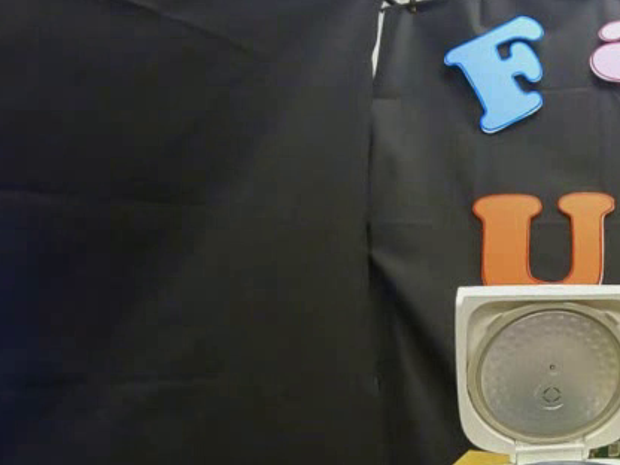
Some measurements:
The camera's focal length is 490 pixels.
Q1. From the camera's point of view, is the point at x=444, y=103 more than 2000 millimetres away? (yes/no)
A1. no

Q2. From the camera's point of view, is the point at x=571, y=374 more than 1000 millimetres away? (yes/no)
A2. no

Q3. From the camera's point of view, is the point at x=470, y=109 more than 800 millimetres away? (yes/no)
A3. yes

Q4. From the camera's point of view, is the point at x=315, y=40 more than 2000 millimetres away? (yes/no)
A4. no

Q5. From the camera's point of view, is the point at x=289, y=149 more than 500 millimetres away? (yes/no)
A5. yes

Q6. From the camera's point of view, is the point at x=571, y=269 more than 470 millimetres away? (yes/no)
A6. yes

